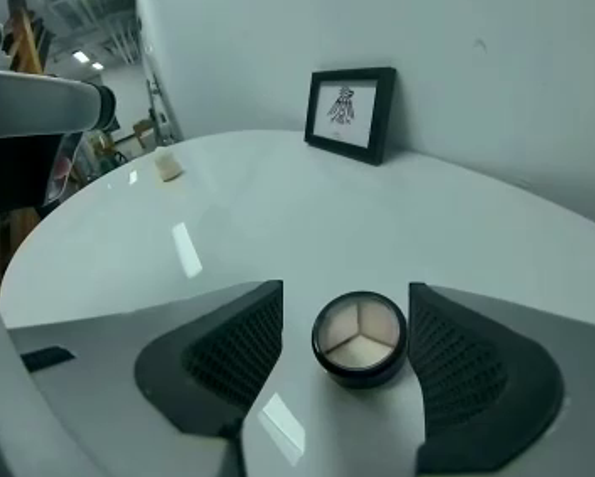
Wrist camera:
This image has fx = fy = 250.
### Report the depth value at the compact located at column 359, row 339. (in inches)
5.0 inches or so.

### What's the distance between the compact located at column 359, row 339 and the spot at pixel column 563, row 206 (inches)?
It comes to 8.4 inches.

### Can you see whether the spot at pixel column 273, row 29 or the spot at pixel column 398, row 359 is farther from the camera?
The spot at pixel column 273, row 29 lies farther out.

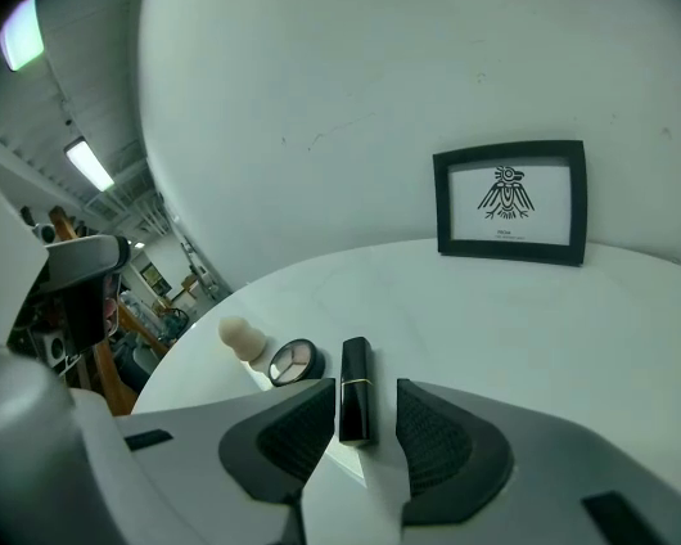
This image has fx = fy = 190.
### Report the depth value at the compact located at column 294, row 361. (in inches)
6.1 inches or so.

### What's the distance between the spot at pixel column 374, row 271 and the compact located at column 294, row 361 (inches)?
It comes to 5.7 inches.

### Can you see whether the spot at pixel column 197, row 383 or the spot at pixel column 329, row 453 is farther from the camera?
The spot at pixel column 197, row 383 lies farther out.

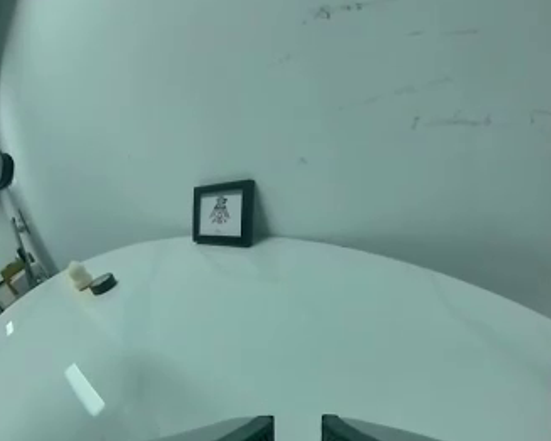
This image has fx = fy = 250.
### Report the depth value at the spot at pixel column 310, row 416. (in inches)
5.3 inches or so.

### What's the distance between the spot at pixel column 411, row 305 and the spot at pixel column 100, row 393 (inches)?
It comes to 12.8 inches.

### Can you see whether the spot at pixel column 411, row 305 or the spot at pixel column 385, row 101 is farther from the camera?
The spot at pixel column 385, row 101 lies farther out.

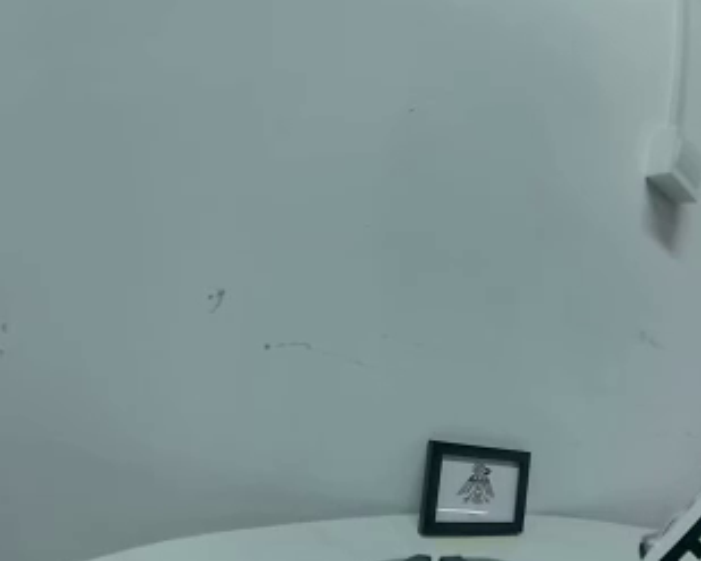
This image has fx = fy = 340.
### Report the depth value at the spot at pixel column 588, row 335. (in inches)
15.6 inches or so.

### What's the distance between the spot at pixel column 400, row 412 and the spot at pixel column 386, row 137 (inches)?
It comes to 11.6 inches.

